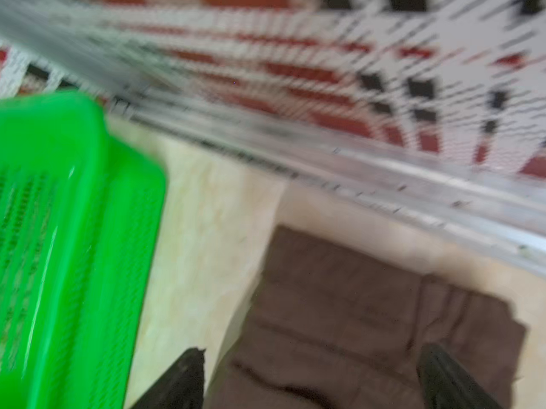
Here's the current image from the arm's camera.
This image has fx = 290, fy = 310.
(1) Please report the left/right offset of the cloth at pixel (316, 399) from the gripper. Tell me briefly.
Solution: Close to 0.5cm to the right.
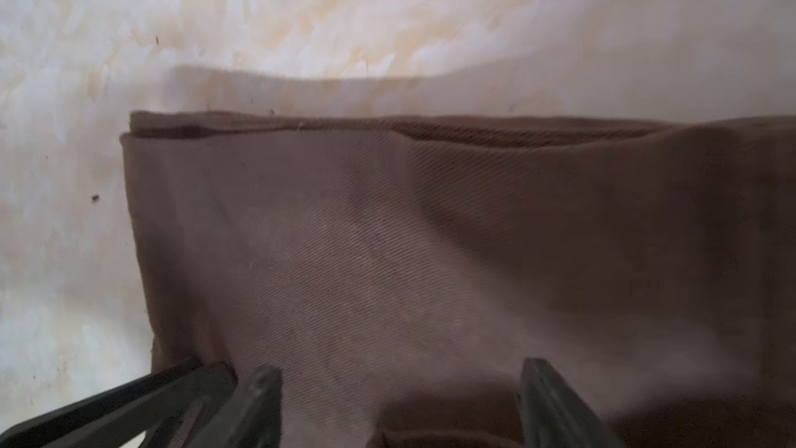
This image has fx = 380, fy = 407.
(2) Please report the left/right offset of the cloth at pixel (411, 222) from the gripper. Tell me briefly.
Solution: Close to 0.5cm to the right.
